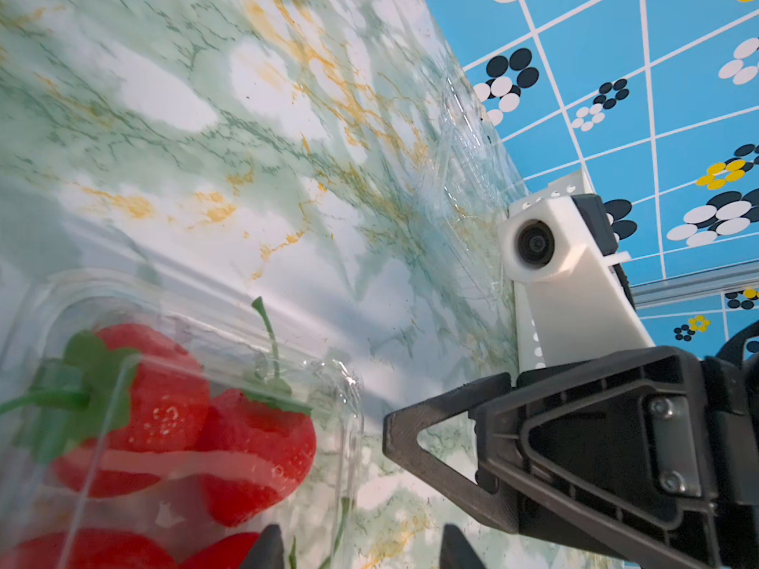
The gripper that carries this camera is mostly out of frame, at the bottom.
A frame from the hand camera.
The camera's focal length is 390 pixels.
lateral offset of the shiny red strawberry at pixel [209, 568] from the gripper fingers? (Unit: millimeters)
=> About 43 mm to the left.
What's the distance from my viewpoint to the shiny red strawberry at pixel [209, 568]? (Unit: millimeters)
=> The camera is 117 mm from the shiny red strawberry at pixel [209, 568].
